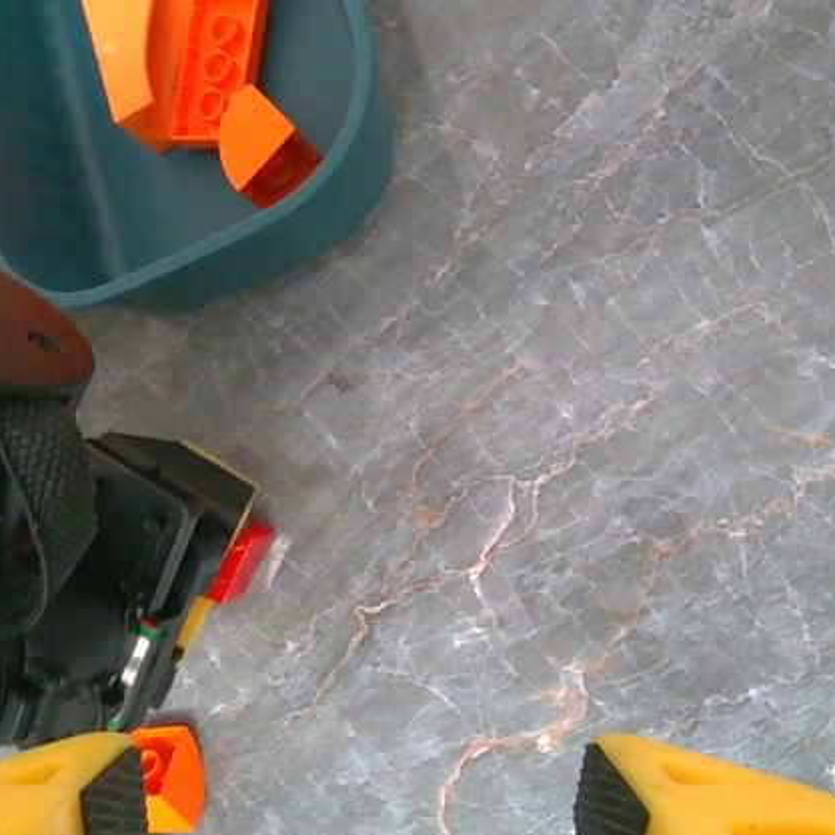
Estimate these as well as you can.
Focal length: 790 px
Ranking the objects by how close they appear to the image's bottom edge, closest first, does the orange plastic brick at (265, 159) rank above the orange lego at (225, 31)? yes
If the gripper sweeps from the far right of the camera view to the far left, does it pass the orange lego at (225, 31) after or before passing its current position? after
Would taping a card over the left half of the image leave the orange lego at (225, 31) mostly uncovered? no
